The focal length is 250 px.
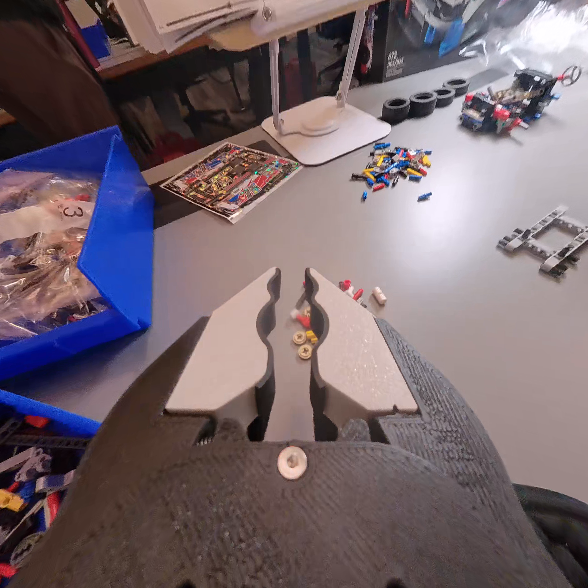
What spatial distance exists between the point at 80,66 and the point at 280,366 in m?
1.100

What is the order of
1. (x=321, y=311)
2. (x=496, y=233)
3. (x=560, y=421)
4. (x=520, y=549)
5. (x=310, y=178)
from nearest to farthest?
(x=520, y=549) < (x=321, y=311) < (x=560, y=421) < (x=496, y=233) < (x=310, y=178)

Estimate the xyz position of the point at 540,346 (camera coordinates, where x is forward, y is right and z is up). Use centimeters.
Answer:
(19.6, 19.6, -4.1)

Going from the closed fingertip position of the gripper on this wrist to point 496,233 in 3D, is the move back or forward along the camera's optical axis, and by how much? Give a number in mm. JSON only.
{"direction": "forward", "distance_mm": 110}

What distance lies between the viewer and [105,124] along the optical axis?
85.5 cm

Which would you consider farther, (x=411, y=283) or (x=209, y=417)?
(x=411, y=283)

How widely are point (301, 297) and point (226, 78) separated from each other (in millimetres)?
2996

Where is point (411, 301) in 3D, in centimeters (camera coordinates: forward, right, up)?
(23.6, 11.2, -0.7)

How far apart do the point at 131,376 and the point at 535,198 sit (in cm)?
47.4

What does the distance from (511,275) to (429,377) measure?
235mm

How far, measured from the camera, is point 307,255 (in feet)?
0.952

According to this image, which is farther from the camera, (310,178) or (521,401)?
(310,178)

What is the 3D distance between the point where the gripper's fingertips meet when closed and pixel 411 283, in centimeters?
15.1

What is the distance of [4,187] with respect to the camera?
0.307 metres

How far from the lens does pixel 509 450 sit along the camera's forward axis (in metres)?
0.164

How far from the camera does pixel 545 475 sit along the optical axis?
0.155 meters

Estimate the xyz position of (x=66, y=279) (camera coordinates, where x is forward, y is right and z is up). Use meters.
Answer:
(0.262, -0.242, 0.016)

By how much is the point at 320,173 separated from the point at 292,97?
6.320ft

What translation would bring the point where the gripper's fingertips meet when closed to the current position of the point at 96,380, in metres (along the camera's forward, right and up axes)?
(0.091, -0.195, -0.100)

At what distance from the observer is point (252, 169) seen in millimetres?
416

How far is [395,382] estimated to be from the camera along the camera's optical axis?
0.233 feet

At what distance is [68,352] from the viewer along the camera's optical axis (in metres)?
0.230

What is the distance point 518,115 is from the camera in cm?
33.7

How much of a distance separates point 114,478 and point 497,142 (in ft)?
1.659

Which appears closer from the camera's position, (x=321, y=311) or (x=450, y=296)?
(x=321, y=311)

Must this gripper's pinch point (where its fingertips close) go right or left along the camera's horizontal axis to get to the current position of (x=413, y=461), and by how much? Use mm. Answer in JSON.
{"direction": "right", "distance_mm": 25}

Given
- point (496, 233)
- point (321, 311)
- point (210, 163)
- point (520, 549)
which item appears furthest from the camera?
point (210, 163)
